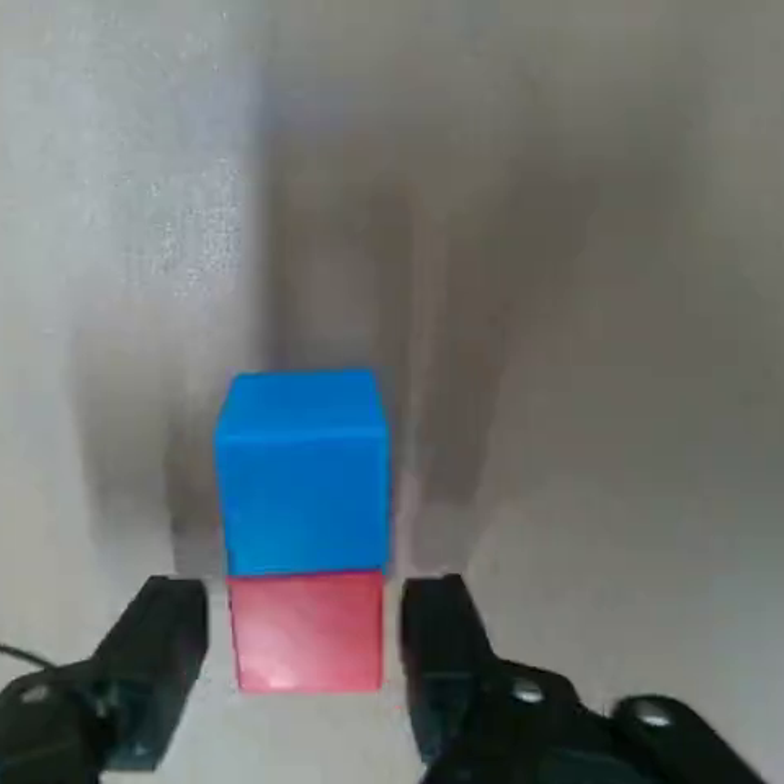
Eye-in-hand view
Prompt: Where along the depth axis is the blue magnetic block at (302, 471), counting from the camera?
Response: approx. 123 mm

Prompt: Quick one: is the red magnetic block at (306, 629) under 50 mm wide?
Response: yes

